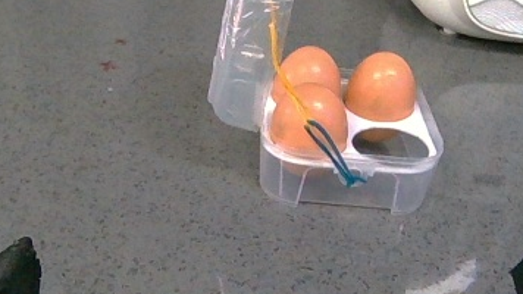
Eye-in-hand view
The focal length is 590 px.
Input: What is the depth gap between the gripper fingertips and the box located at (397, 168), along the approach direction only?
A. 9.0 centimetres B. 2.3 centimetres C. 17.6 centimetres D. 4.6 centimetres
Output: C
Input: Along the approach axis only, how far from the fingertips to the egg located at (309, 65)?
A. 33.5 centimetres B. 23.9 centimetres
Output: B
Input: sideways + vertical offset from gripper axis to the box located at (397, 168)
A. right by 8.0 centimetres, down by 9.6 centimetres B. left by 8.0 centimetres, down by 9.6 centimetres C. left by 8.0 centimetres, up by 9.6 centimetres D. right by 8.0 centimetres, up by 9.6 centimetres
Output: A
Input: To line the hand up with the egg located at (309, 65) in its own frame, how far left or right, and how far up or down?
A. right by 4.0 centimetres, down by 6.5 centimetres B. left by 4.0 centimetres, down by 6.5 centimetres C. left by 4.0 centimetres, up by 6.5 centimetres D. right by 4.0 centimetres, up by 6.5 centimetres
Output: A
